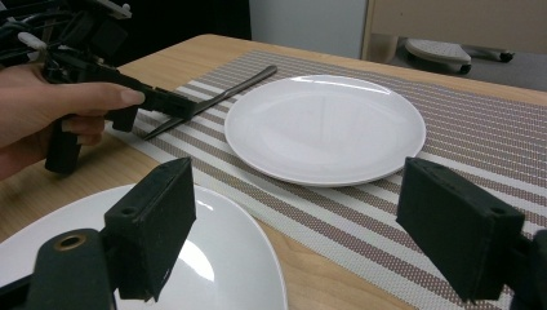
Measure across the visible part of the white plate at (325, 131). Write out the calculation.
Physical span ≈ 19.4 cm
Opposite edges: (225, 130), (425, 130)
Span in the image = 425 - 225 = 200 px
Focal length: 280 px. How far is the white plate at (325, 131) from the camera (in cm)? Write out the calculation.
Distance = focal length · physical span / span in the image = 280 · 19.4 / 200 = 27.2 cm
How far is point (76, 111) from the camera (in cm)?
23.3
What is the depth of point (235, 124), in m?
0.300
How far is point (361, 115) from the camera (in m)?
0.314
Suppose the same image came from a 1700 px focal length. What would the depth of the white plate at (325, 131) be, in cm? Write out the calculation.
Distance = focal length · physical span / span in the image = 1700 · 19.4 / 200 = 164.9 cm
